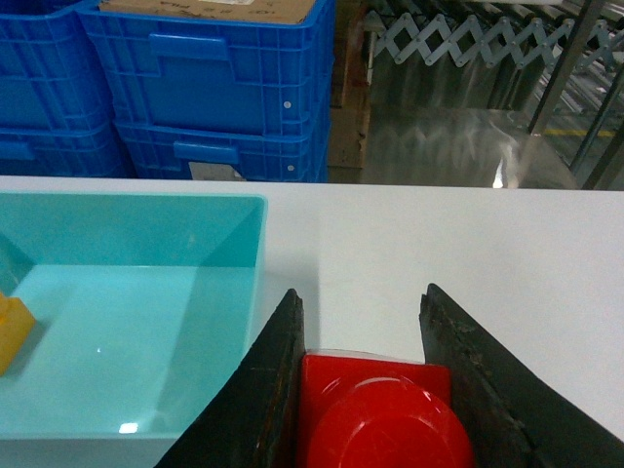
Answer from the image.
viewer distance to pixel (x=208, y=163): 64 centimeters
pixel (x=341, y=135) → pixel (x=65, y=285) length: 75 centimeters
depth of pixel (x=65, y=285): 43 centimeters
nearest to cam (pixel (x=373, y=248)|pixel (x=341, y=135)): pixel (x=373, y=248)
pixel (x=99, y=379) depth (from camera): 36 centimeters
